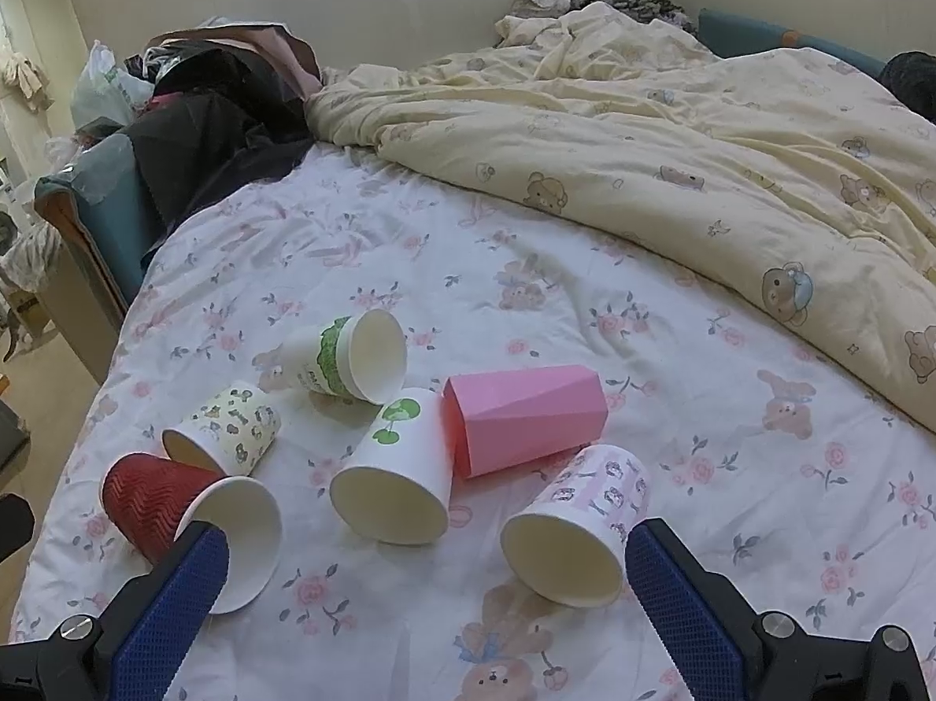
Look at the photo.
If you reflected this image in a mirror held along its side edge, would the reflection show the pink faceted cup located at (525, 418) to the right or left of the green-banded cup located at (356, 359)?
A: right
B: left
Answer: B
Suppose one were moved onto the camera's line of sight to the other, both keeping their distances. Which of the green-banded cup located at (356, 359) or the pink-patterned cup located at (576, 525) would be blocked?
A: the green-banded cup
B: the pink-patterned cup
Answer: A
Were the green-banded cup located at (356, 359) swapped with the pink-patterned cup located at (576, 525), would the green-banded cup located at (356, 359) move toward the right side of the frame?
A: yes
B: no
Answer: A
